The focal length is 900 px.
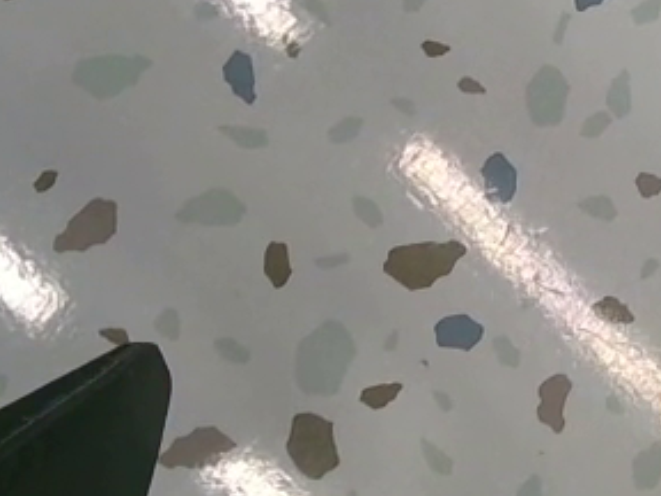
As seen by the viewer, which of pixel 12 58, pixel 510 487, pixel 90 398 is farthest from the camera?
pixel 510 487

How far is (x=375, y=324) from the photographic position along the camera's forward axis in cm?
28.4

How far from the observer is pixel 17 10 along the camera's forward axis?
27.0cm

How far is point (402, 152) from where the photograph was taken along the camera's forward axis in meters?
0.28

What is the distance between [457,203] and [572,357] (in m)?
0.07

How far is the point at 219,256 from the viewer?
0.915ft

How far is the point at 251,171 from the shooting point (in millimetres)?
278

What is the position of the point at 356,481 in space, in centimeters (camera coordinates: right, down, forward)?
(0.9, 7.3, 28.7)

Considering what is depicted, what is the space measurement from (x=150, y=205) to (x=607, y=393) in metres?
0.16

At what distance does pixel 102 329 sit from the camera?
277 mm

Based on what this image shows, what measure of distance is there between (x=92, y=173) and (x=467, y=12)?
124 mm

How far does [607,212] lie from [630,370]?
54 mm

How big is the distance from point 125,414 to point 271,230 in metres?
0.14

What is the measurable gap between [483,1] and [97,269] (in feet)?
0.47

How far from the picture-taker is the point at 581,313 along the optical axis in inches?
11.42

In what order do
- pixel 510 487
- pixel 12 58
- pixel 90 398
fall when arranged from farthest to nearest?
pixel 510 487 → pixel 12 58 → pixel 90 398

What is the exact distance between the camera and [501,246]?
286 millimetres

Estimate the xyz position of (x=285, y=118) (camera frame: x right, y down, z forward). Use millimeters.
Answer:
(-13, -40, 278)

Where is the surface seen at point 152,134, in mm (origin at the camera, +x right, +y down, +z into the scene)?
(-51, -34, 275)

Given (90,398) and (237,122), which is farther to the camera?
(237,122)

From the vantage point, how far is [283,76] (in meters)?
0.28

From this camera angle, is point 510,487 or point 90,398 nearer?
point 90,398
